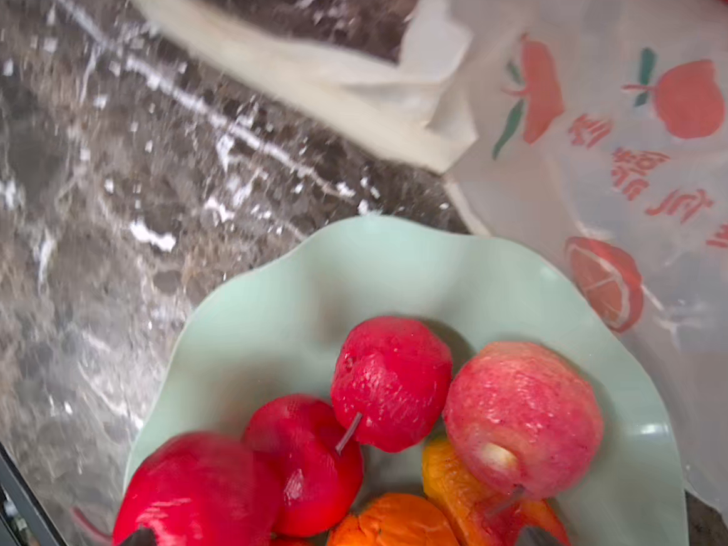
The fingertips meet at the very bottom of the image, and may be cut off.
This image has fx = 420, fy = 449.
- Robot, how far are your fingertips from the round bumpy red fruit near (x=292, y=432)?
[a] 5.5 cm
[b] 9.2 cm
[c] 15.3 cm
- b
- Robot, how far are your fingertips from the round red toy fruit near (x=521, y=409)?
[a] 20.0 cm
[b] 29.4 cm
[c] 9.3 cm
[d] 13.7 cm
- c
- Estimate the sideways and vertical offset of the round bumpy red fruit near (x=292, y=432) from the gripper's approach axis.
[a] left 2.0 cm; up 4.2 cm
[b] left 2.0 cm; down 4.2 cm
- b
